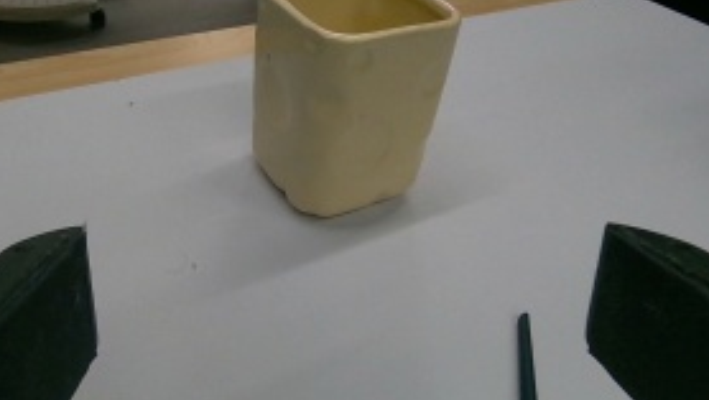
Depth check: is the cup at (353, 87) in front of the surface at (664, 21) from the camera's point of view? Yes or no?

Yes.

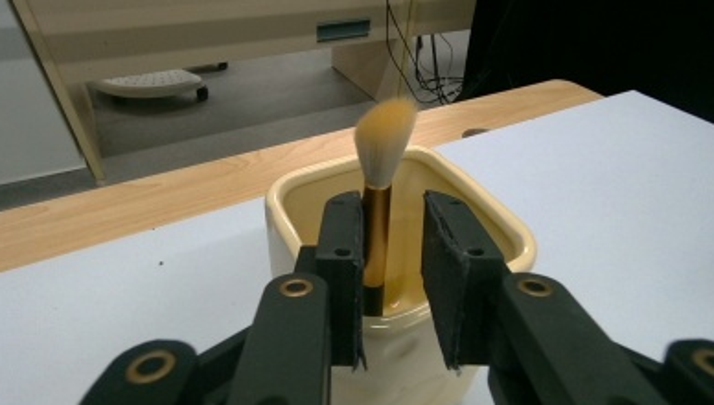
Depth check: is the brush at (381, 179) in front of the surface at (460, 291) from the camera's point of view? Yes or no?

No.

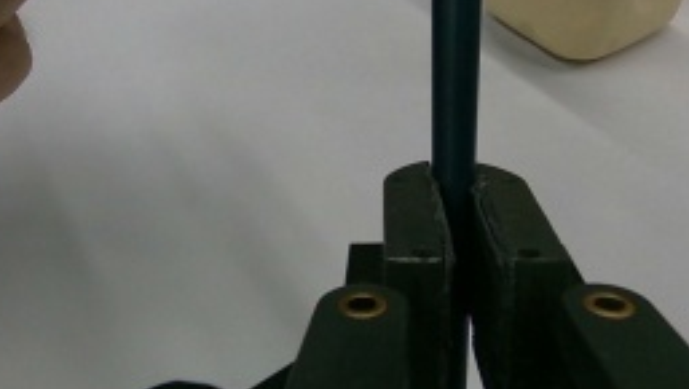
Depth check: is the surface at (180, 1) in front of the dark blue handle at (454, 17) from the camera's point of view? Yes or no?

No.

